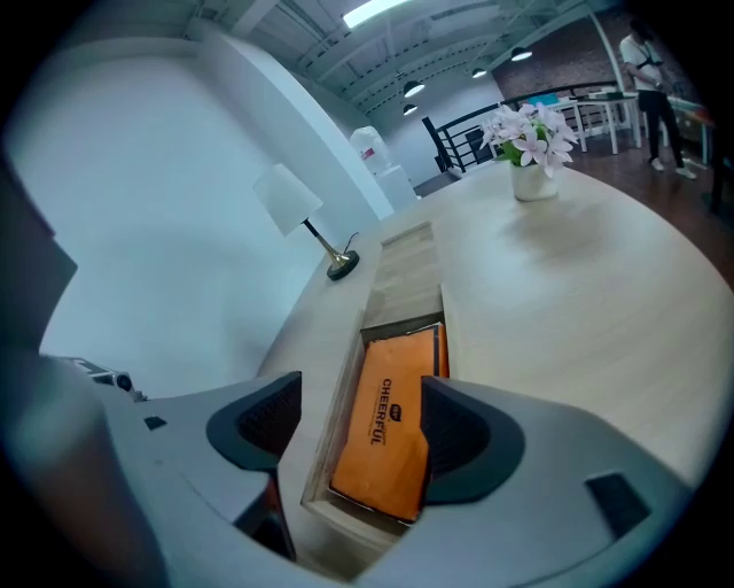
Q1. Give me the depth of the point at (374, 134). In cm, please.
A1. Approx. 121.5 centimetres.

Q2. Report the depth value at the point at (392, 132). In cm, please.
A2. Approx. 381.0 centimetres.

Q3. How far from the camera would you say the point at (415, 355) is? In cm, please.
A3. Approx. 14.2 centimetres.

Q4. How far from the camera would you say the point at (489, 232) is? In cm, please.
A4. Approx. 29.7 centimetres.

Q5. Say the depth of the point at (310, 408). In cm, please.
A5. Approx. 27.0 centimetres.

